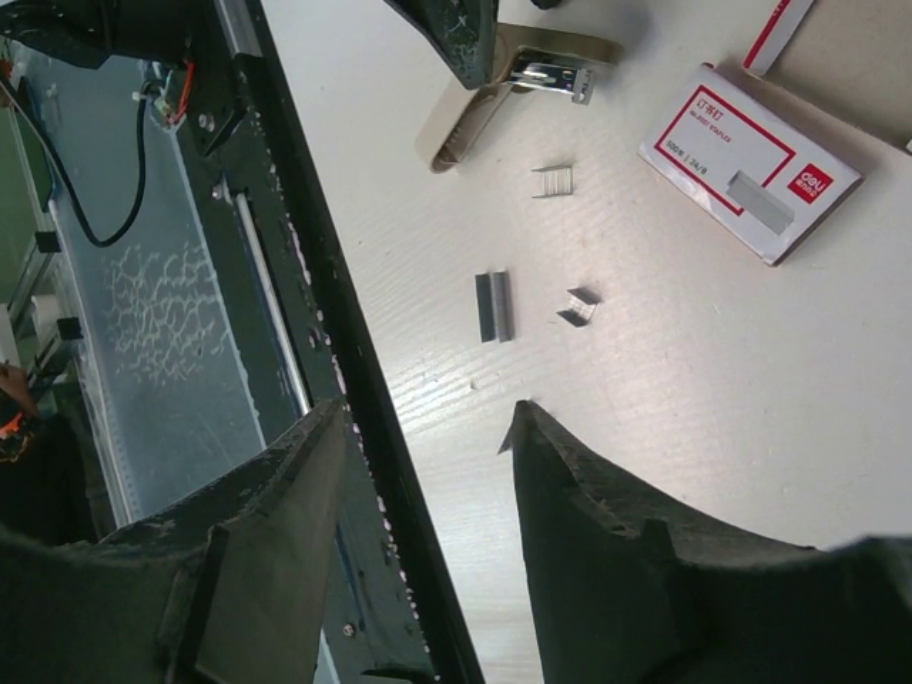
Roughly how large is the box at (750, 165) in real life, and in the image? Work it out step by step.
Real size ≈ 6.7 cm
Edges: (674, 101), (818, 222)
Apparent size = sqrt((818 - 674)^2 + (222 - 101)^2) = 188 px
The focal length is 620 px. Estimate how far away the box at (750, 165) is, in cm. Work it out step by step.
Distance from the camera = focal length * real size / apparent size = 620 * 6.7 / 188 = 22.1 cm
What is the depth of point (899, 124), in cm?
19.1
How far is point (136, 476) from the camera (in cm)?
72.2
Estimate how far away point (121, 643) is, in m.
0.049
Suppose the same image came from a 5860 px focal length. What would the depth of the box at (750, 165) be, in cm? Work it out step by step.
Distance from the camera = focal length * real size / apparent size = 5860 * 6.7 / 188 = 208.8 cm
